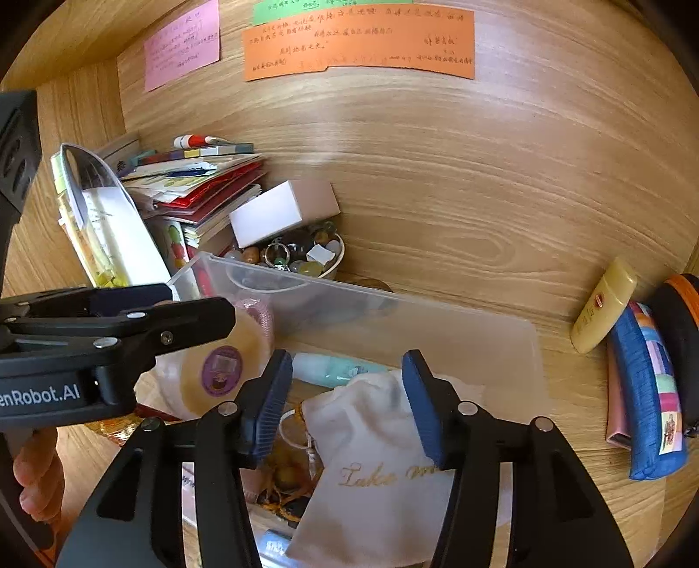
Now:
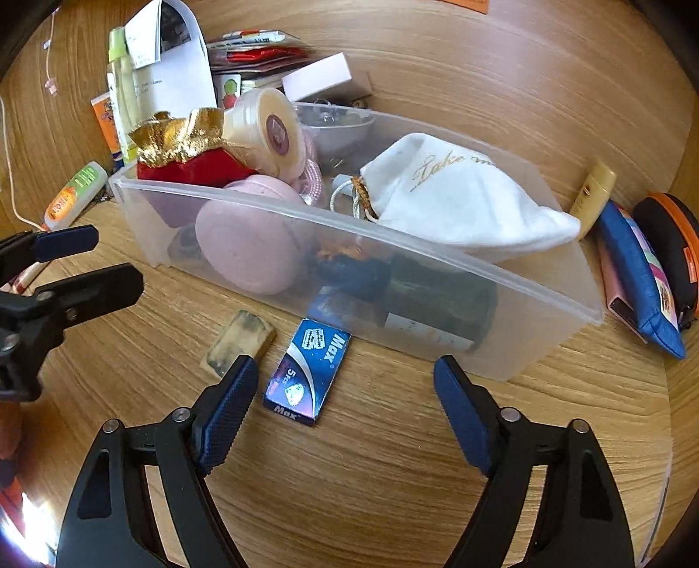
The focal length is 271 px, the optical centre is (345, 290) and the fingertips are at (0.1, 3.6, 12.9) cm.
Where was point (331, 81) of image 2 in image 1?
[282, 224]
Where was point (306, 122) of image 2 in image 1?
[257, 285]
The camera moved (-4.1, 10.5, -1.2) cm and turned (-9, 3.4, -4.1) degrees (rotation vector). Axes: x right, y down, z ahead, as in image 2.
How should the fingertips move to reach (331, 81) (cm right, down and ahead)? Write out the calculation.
Same point in image 1: (282, 224)
Lens distortion: too large to triangulate
Estimated depth ≈ 18.9 cm
Right of the camera ≈ -1.3 cm
Down from the camera ≈ -18.7 cm
From the fingertips = (right, down, depth) - fingertips = (-1.3, -18.7, 18.9) - (0.1, 3.6, 12.9) = (-1.4, -22.3, 6.0) cm
If I closed now, would that point be between the fingertips? no
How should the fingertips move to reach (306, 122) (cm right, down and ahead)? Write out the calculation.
Same point in image 1: (257, 285)
Lens distortion: too large to triangulate
Estimated depth ≈ 19.9 cm
Right of the camera ≈ -3.3 cm
Down from the camera ≈ -14.4 cm
From the fingertips = (right, down, depth) - fingertips = (-3.3, -14.4, 19.9) - (0.1, 3.6, 12.9) = (-3.4, -18.0, 7.0) cm
If I closed now, would that point be between the fingertips? no
